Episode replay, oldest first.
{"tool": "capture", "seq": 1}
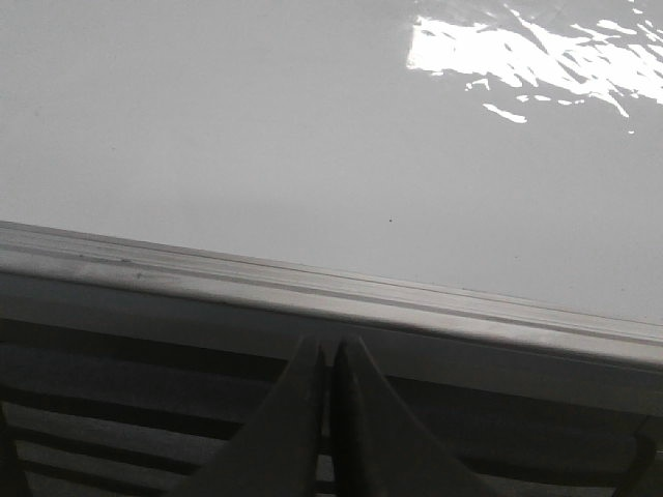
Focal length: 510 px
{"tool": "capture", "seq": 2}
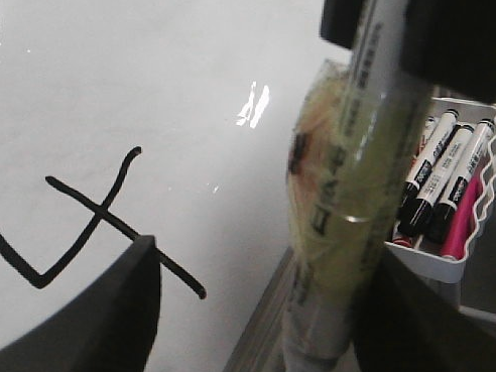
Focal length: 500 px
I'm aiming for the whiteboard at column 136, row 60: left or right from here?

left

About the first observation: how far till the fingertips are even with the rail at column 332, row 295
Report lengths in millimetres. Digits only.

84

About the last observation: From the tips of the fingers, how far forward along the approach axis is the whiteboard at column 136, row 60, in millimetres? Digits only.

104

